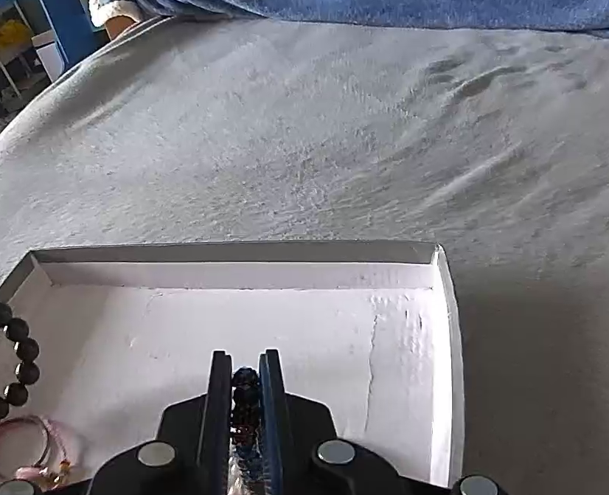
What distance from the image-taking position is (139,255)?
0.924 feet

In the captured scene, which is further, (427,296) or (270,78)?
(270,78)

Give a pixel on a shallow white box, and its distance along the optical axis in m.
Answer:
(246,262), 0.267 m

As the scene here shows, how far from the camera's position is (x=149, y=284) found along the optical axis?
0.971 ft

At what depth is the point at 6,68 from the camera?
166.0cm

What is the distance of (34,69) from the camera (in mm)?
1758

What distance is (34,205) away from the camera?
418mm

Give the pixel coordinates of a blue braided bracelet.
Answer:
(244, 406)

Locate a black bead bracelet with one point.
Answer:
(2, 349)

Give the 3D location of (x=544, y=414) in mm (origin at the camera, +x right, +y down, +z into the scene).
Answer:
(122, 80, 193)

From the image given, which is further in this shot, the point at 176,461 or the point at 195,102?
the point at 195,102

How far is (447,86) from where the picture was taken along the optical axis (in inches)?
17.80

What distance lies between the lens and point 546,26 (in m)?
0.597

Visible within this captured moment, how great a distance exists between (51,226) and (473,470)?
39.9 centimetres

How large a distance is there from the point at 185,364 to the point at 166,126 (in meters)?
0.334

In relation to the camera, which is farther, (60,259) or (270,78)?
(270,78)

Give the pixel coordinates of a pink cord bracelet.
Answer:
[18,451]

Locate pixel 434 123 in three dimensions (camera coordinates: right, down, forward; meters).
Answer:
(0.122, -0.113, 0.398)

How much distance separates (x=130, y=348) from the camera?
263 millimetres

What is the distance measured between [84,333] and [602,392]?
0.319 meters

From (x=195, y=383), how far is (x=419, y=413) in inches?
4.79
